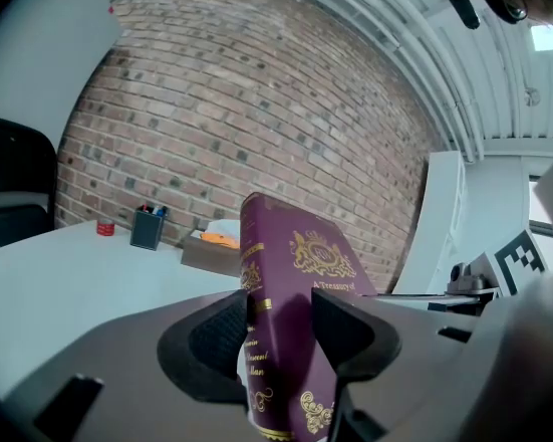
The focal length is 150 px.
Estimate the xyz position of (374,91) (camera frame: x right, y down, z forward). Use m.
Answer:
(0.620, -0.812, 0.660)

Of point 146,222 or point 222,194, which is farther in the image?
point 222,194

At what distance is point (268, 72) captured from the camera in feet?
1.583

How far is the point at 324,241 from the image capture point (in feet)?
0.501

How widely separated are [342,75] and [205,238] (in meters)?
1.040

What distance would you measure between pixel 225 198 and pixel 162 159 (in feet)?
0.905

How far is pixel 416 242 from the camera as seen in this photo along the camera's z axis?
0.878m

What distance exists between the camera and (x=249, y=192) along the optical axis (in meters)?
0.567

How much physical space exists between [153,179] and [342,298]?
25.11 inches

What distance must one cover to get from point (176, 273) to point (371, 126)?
1124 millimetres

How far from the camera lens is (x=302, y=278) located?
0.384 feet

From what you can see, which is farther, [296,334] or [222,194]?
[222,194]

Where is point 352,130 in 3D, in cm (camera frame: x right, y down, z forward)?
(39.5, -47.0, 65.5)

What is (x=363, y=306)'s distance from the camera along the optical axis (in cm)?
6.7

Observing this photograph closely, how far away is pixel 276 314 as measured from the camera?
3.80 inches

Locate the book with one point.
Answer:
(292,285)

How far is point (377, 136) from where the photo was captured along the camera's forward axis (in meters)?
0.715

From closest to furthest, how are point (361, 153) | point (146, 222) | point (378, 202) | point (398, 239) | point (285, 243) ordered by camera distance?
point (285, 243)
point (146, 222)
point (361, 153)
point (378, 202)
point (398, 239)
